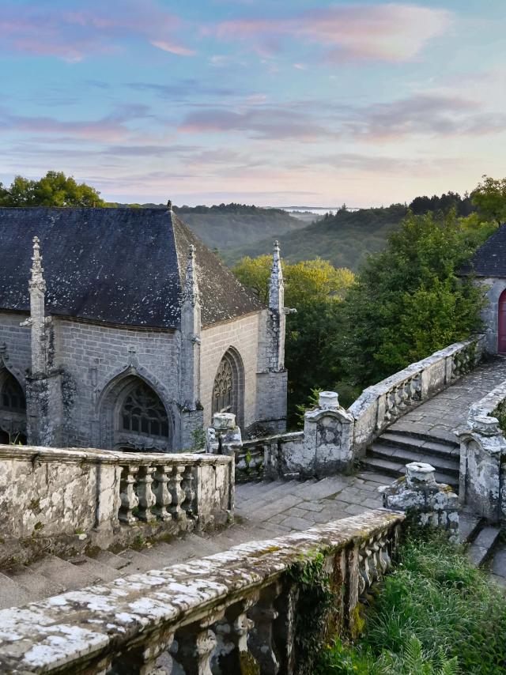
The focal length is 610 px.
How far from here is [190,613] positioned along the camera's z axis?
2760 mm

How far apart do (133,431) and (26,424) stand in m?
4.13

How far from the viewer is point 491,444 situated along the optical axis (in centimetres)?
856

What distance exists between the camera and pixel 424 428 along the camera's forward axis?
11172 millimetres

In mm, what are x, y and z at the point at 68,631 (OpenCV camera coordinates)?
(-709, 1131, 2324)

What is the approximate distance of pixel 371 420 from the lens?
10.9 meters

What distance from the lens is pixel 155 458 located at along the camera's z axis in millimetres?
5992

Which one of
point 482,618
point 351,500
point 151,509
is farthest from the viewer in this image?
point 351,500

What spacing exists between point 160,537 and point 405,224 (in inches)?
650

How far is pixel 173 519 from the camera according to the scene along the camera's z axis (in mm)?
6309

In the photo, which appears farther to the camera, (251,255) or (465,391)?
(251,255)

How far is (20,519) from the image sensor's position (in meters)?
4.55

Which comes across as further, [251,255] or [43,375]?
[251,255]

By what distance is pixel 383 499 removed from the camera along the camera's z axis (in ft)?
21.9

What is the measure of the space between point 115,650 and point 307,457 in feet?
26.5

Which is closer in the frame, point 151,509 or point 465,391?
point 151,509

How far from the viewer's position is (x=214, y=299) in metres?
18.6

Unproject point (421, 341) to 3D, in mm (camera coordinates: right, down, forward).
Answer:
(4597, 119, 16562)

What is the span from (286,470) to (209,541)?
4.31 m

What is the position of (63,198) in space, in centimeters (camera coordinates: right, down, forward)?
(-1001, -733, 3200)

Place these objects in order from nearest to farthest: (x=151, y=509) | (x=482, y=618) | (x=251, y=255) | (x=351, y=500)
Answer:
(x=482, y=618) < (x=151, y=509) < (x=351, y=500) < (x=251, y=255)

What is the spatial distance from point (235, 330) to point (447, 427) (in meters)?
9.36

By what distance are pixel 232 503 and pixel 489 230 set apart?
24.4m
